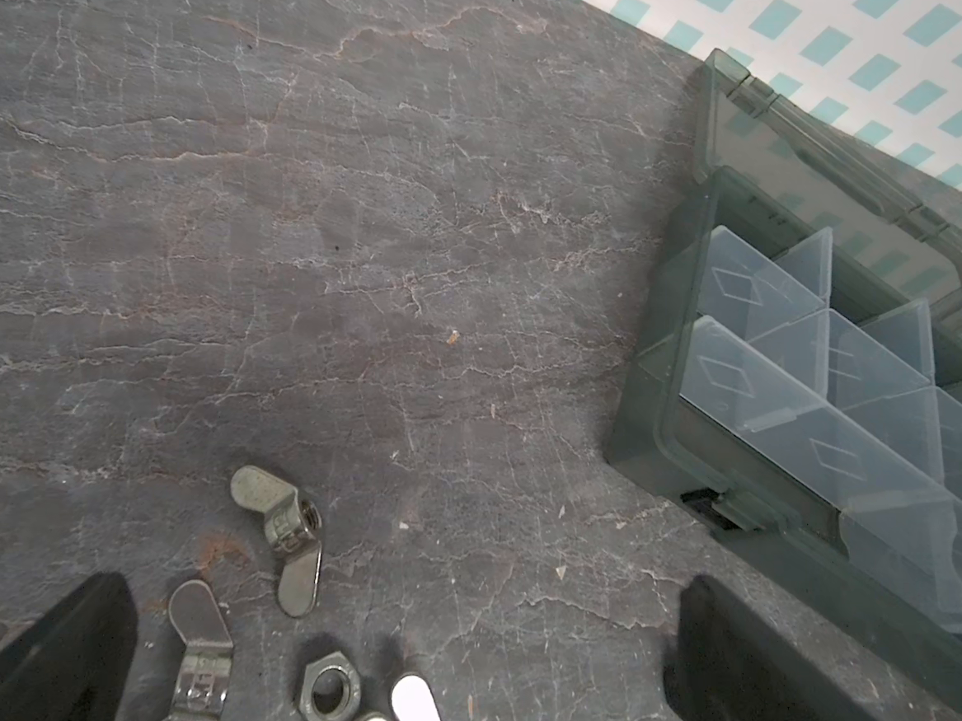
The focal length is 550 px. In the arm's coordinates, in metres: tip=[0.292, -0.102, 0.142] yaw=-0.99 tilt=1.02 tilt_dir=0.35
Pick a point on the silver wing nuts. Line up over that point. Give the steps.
Silver wing nuts: at (201, 680)
Spot straight below the gripper: (270, 622)
Offset right in the picture ≈ -0.023 m
Offset up in the picture ≈ -0.015 m
Picture right, in the arm's axes = (cos(yaw), sin(yaw)) = (cos(-0.99), sin(-0.99)) = (0.549, -0.836)
Picture up, in the arm's axes = (-sin(yaw), cos(yaw)) = (0.836, 0.549)
Move = offset right × picture right + offset up × picture up = -0.023 × (0.549, -0.836) + (-0.015) × (0.836, 0.549) = (-0.025, 0.011) m
Target = tip + move = (0.292, -0.102) + (-0.025, 0.011) = (0.267, -0.091) m
Length of the move = √((-0.025)² + 0.011²) = 0.027 m
Lined up before the move (within 0.02 m)? 0.027 ≥ 0.02, so no
